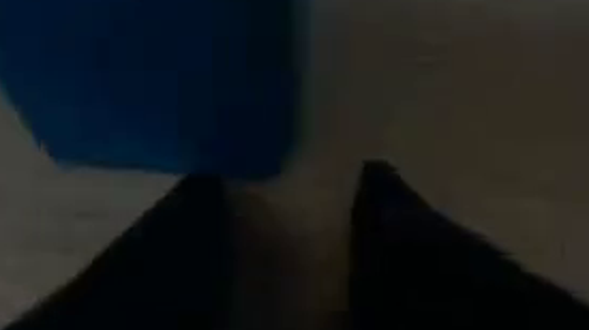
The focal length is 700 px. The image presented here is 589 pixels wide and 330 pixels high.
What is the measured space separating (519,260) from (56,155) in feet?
0.247

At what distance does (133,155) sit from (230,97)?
0.080ft

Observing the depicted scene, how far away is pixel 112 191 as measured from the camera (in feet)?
0.373

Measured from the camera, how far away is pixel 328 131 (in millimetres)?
121

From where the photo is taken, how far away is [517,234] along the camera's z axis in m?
0.115

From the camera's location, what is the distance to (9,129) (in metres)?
0.118

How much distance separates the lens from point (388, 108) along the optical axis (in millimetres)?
123

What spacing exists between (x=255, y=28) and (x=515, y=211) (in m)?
0.056

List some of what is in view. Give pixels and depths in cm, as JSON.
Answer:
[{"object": "blue box", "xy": [106, 16], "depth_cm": 8.1}]

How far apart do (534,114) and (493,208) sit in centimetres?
1.9

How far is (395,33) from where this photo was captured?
12.8cm

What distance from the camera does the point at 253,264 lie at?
0.368ft

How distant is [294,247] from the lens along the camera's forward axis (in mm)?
113

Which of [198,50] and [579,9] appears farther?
[579,9]

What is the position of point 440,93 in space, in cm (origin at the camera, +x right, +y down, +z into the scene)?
(2.5, -1.3, 12.4)

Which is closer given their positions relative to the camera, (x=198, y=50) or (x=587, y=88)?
(x=198, y=50)

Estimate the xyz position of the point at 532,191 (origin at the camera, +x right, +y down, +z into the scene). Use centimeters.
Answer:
(3.8, 0.4, 11.7)
